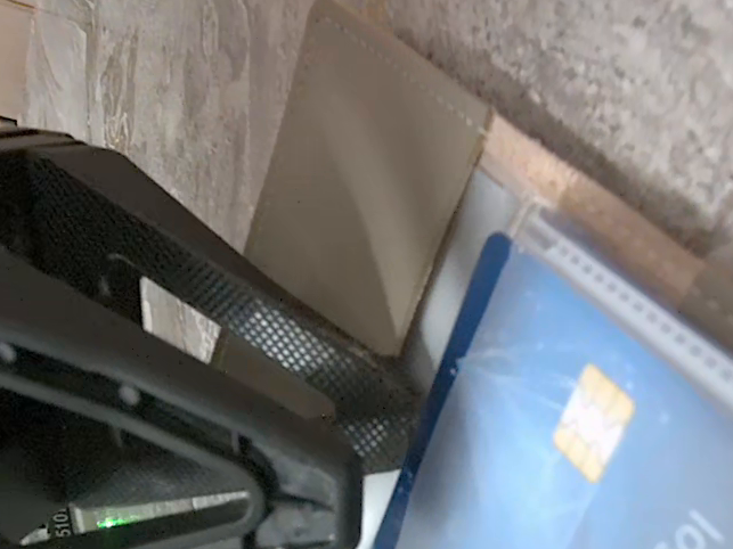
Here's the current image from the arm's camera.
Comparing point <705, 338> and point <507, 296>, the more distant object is point <507, 296>.
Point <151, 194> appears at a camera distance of fifteen centimetres.
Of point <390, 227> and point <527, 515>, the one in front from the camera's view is point <527, 515>.
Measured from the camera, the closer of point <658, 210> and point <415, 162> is point <658, 210>.
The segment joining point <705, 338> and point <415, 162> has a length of seven centimetres.
